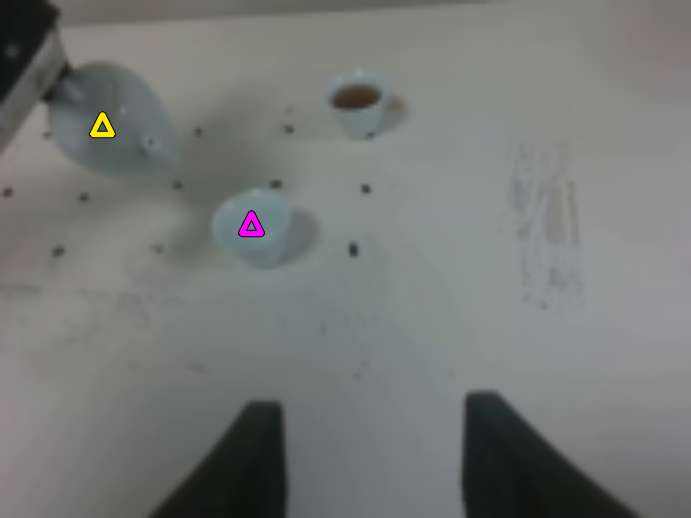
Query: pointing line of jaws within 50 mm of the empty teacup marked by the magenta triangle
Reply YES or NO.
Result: NO
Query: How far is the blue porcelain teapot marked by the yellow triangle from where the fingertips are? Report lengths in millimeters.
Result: 352
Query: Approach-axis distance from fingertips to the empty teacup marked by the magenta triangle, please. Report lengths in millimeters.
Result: 364
